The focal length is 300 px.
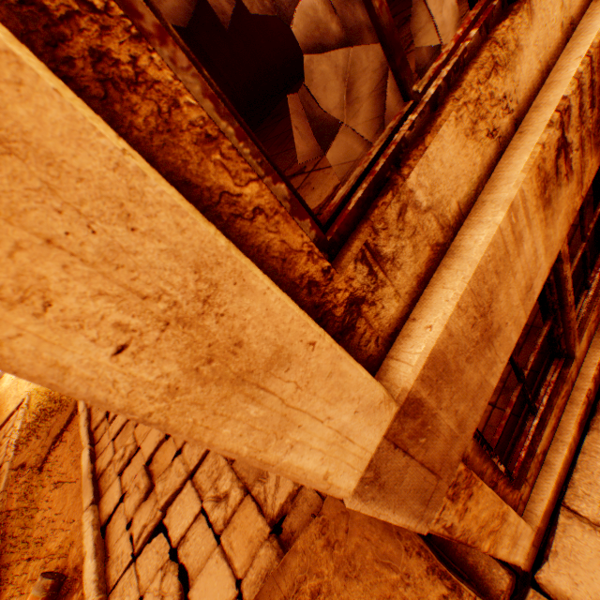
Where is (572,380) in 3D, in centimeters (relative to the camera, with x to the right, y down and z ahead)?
(276, 81, 304)

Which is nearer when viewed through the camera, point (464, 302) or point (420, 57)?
point (464, 302)

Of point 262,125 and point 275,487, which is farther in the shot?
point 262,125

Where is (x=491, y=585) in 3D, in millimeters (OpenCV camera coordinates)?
(1852, 2758, 2898)

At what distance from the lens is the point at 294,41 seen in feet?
28.0

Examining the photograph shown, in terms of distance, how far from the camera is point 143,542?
233 inches

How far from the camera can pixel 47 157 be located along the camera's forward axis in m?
0.36

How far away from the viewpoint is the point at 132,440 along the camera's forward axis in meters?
8.28

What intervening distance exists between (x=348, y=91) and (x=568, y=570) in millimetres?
5273

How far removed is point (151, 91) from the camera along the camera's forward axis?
506 mm

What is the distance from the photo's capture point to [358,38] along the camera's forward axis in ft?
16.3

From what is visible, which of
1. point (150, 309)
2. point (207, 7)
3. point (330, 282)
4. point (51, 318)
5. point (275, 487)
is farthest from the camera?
point (207, 7)

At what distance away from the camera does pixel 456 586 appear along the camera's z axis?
2748 mm

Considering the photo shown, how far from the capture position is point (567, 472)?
10.1 feet

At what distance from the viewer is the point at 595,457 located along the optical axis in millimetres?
2977

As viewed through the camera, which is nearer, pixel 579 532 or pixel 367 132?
pixel 367 132

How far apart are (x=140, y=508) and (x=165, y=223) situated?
8.35 metres

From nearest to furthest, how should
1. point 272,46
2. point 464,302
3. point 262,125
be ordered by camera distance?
point 464,302, point 262,125, point 272,46

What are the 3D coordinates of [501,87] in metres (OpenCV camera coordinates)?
(0.79, -0.83, 1.17)

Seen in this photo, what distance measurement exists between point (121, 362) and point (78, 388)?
61 millimetres

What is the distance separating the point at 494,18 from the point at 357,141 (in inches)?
54.0

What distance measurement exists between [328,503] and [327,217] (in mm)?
4053

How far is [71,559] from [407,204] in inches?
427
